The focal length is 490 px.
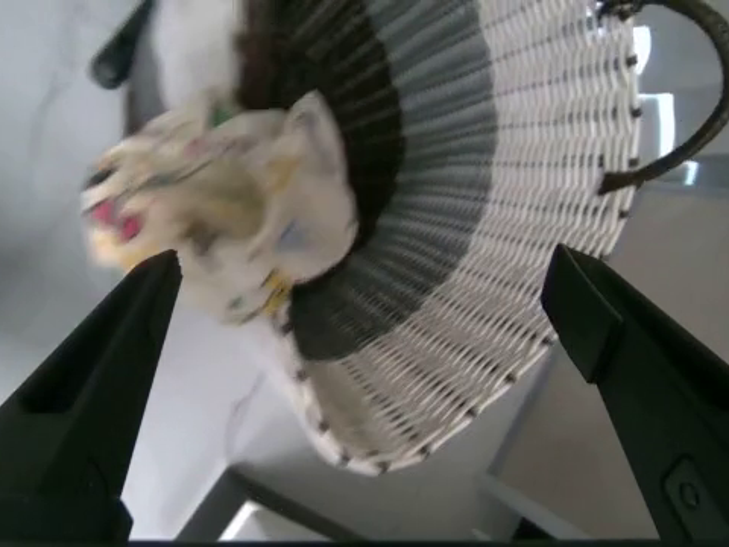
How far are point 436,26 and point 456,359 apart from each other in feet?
1.189

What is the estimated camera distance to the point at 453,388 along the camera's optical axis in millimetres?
393

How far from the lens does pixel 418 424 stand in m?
0.372

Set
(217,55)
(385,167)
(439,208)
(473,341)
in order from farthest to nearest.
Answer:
1. (385,167)
2. (439,208)
3. (473,341)
4. (217,55)

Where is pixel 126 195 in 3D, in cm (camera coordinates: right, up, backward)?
(-9.7, 3.2, -19.2)

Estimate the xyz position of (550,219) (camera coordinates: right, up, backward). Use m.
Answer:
(0.165, 0.048, -0.452)

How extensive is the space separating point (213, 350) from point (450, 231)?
1.357 feet

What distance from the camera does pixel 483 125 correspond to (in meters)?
0.526

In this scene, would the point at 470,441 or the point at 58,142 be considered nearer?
the point at 58,142

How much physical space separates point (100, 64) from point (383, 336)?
48.2cm

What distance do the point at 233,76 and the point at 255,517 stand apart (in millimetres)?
638

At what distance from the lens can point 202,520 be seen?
0.728m

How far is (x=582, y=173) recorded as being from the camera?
43.4 centimetres

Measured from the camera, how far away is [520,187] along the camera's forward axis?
0.485 m

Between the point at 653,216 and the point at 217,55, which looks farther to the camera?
the point at 653,216

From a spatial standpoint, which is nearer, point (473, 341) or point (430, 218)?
point (473, 341)

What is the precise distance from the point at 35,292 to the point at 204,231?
53.5 cm

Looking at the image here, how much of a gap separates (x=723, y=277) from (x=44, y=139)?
1.230m

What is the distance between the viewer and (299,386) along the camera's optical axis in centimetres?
28.9

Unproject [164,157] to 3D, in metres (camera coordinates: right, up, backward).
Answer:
(-0.079, 0.046, -0.187)

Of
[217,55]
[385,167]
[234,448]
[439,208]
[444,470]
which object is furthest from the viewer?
[444,470]

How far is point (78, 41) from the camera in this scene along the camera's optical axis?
0.567m

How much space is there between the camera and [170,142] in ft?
0.620
